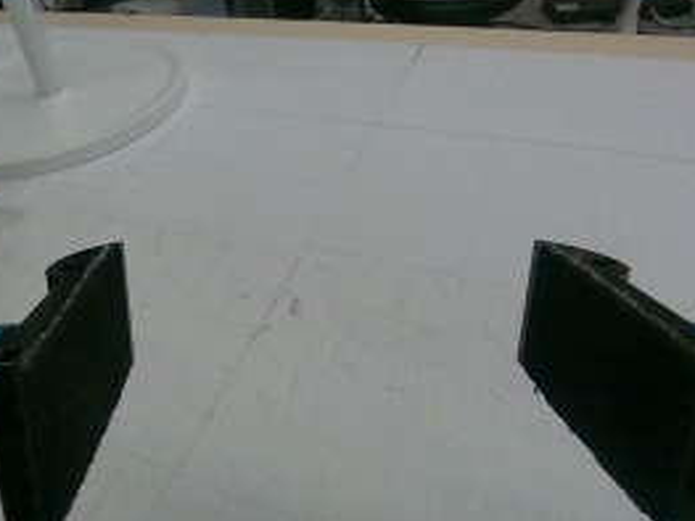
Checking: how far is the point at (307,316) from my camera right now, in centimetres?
25.2 centimetres

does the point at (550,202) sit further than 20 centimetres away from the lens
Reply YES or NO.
YES

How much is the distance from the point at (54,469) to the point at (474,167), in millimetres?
296 millimetres

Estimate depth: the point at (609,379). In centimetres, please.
8.5 centimetres

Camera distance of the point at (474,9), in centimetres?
114.5 centimetres

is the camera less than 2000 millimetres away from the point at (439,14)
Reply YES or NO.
YES

